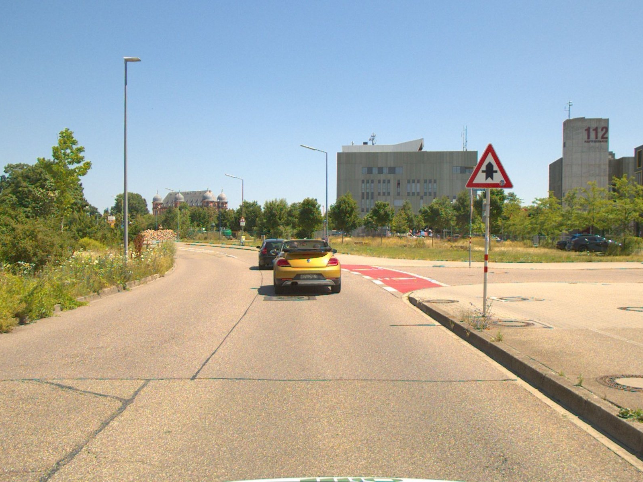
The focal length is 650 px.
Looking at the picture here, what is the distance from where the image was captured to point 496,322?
1042cm

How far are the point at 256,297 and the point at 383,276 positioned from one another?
27.9ft

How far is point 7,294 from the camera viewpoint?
11.6m

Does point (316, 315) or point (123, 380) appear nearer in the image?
point (123, 380)

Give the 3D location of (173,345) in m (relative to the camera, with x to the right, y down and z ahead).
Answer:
(-2.05, 1.38, 8.97)

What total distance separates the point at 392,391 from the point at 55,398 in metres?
3.24

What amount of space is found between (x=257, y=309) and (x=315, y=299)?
2.18 m

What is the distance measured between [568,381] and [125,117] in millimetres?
22465

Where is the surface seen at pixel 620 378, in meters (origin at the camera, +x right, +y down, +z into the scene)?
(2.89, 1.27, 6.30)

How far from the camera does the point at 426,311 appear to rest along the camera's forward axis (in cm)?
1297

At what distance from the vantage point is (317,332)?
33.1ft

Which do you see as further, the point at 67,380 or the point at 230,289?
the point at 230,289

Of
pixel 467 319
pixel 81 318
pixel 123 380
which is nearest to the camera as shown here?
pixel 123 380

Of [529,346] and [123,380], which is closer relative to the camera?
[123,380]

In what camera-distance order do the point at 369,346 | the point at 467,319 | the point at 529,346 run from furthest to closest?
the point at 467,319 > the point at 369,346 > the point at 529,346

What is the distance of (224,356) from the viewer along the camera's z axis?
26.7ft

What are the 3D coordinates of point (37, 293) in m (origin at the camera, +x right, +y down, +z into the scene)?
(-5.52, 0.96, 12.55)

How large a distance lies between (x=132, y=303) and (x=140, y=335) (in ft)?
18.3

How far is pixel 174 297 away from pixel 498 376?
10893 mm

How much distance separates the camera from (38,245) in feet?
67.3

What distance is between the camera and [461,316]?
35.8 feet

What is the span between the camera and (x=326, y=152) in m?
56.7

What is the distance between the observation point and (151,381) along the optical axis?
22.0 ft
